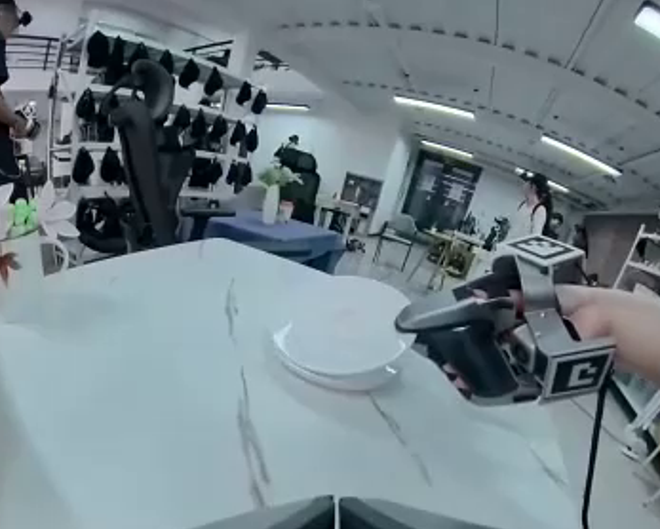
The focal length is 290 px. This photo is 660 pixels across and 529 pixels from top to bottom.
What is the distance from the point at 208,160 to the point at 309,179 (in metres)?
1.25

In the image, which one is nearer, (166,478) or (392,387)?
(166,478)

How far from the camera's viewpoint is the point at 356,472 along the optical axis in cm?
16.1

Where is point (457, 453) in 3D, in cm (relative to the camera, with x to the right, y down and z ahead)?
(11.1, 15.4, 19.3)

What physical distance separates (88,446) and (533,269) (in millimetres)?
375

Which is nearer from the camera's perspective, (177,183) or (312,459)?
(312,459)

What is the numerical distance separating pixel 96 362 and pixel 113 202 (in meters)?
2.36

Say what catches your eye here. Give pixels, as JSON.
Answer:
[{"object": "plates", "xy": [339, 351]}]

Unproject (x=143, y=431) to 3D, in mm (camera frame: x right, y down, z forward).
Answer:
(-133, 107, 155)

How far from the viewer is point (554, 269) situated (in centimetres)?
22.3

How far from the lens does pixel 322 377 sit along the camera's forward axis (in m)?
0.25

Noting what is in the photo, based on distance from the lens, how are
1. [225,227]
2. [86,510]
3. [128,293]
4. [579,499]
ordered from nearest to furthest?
[86,510] < [579,499] < [128,293] < [225,227]

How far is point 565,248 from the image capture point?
0.809 feet

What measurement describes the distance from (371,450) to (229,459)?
10.8cm

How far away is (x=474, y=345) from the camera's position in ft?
0.78

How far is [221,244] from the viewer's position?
638 mm

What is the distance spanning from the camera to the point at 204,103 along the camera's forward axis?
9.457 feet

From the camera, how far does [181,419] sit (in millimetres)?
174
